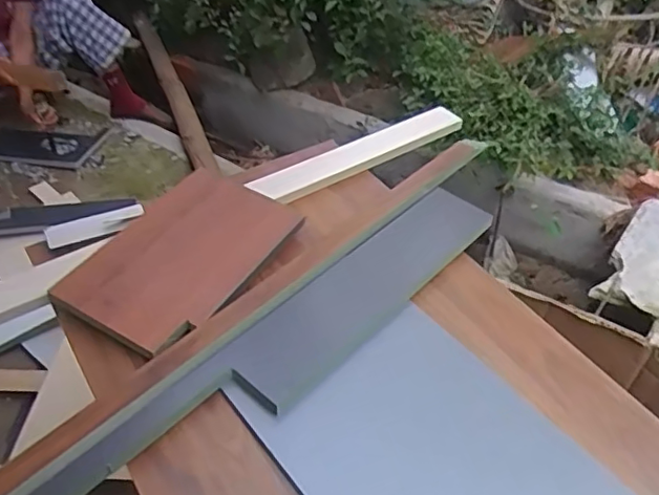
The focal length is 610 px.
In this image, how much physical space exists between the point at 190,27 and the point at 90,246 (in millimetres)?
1819

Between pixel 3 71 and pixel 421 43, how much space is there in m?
1.325

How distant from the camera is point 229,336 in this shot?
63.3cm

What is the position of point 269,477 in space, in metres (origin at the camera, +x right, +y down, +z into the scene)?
(-0.055, 0.209, 0.558)

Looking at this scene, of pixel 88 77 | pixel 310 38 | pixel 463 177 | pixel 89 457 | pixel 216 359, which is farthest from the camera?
pixel 88 77

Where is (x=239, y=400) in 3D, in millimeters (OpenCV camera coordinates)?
(-88, 150, 604)

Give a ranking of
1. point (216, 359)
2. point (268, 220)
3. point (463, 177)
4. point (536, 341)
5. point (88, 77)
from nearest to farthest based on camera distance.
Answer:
point (216, 359), point (536, 341), point (268, 220), point (463, 177), point (88, 77)

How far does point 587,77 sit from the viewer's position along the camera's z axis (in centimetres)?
185.2

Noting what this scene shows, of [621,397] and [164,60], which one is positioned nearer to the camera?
[621,397]

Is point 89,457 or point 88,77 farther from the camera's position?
point 88,77

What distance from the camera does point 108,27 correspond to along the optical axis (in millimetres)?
1996

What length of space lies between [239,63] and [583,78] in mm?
1228

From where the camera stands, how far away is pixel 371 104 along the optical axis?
7.533 ft

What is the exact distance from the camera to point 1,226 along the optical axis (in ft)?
5.288

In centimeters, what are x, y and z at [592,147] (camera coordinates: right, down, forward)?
(83.7, -31.9, 195.9)

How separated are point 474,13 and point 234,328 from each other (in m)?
2.110

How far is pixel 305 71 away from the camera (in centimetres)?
234.1

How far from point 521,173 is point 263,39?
39.95 inches

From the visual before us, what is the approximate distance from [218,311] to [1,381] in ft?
2.869

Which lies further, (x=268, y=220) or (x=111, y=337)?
(x=268, y=220)

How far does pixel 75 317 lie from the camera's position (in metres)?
0.654

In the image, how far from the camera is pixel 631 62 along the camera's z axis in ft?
6.560

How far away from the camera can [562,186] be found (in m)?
1.805
